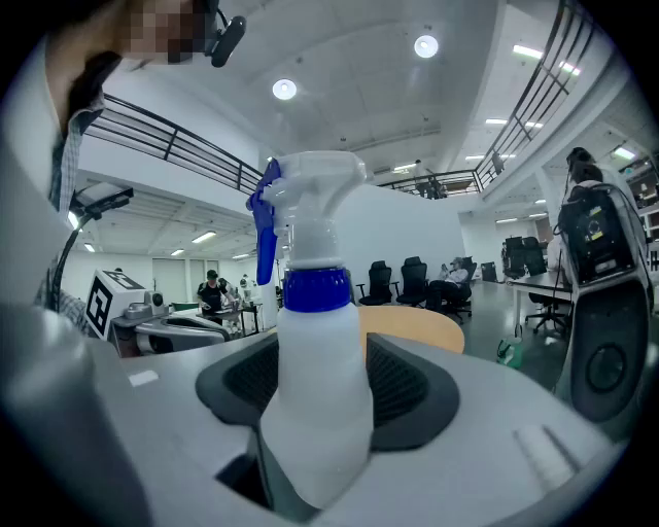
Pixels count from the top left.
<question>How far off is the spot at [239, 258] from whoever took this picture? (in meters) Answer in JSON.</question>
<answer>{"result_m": 4.916}</answer>
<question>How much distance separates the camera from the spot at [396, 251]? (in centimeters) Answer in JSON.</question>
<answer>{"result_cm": 283.2}</answer>
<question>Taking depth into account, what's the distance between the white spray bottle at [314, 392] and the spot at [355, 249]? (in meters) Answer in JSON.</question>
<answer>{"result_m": 3.036}</answer>
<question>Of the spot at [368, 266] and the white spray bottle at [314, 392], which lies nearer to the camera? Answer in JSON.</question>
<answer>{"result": "white spray bottle at [314, 392]"}</answer>
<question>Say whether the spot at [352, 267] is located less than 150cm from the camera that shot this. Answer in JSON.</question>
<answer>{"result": false}</answer>
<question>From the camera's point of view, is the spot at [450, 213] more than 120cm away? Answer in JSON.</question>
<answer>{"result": true}</answer>
